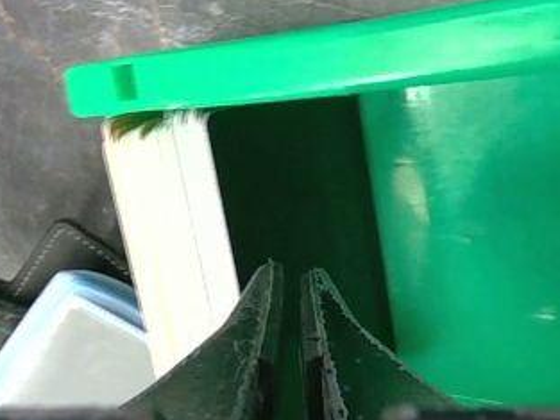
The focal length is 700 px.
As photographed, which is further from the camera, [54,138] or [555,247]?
[54,138]

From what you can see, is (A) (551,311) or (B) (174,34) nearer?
(A) (551,311)

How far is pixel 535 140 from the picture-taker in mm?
162

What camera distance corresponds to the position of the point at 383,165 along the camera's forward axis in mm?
188

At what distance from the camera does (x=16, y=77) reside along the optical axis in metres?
0.276

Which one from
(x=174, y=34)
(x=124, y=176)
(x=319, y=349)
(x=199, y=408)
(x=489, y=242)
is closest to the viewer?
(x=199, y=408)

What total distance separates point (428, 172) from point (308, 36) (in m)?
0.081

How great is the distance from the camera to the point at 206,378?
3.49 inches

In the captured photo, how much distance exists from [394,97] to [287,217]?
4.5cm

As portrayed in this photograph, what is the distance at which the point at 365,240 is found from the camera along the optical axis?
0.190 m

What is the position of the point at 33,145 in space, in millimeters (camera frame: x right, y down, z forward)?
(-99, -26, 284)

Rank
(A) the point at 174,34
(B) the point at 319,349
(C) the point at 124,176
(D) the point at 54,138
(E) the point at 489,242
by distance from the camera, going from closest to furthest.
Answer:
1. (B) the point at 319,349
2. (C) the point at 124,176
3. (E) the point at 489,242
4. (A) the point at 174,34
5. (D) the point at 54,138

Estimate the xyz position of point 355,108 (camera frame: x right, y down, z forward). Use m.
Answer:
(0.020, -0.027, 0.184)

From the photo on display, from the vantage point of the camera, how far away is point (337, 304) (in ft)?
0.393

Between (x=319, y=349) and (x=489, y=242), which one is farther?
(x=489, y=242)

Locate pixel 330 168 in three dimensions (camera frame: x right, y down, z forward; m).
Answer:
(0.013, -0.010, 0.176)

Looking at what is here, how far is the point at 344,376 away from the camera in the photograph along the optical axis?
89 mm

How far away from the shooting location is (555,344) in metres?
0.175

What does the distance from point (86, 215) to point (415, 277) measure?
142mm

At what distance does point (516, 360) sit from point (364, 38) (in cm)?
11.4

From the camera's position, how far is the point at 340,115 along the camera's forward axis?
179mm

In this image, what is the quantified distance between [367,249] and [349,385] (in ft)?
0.348
